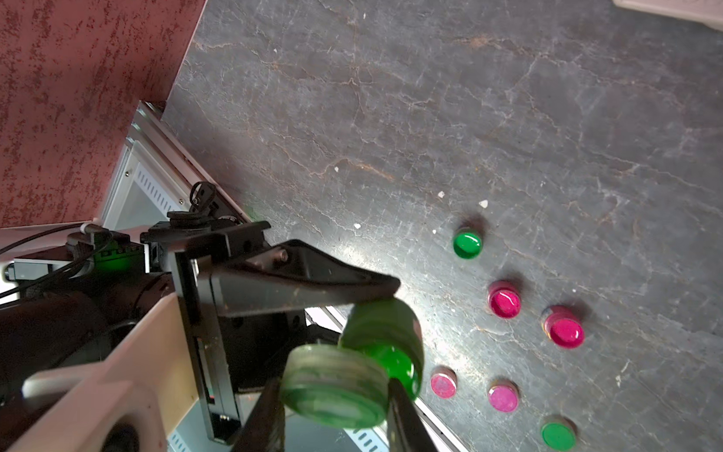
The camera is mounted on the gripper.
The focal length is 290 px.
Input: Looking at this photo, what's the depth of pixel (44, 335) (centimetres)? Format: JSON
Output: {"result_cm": 12.8}
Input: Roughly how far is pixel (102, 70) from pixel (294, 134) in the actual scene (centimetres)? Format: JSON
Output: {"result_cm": 33.9}
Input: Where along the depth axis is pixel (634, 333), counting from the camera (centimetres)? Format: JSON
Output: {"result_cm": 32.4}
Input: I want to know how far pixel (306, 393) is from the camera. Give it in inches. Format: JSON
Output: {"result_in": 3.2}
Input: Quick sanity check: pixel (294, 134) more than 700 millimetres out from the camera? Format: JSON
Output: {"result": false}
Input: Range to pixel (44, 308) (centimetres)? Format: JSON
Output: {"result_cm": 13.4}
